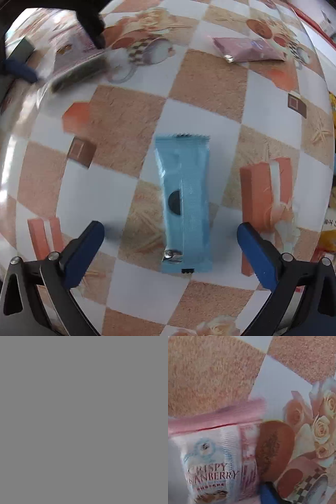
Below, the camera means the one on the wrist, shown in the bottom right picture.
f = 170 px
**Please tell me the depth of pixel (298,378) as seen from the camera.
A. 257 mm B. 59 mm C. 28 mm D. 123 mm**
D. 123 mm

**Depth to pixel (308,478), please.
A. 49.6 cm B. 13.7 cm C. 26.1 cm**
B. 13.7 cm

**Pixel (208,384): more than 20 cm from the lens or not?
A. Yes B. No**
B. No

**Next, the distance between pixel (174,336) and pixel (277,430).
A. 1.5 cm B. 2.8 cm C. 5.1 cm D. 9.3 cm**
D. 9.3 cm

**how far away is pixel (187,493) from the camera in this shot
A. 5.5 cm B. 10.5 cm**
B. 10.5 cm

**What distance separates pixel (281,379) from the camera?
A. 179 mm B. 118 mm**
B. 118 mm

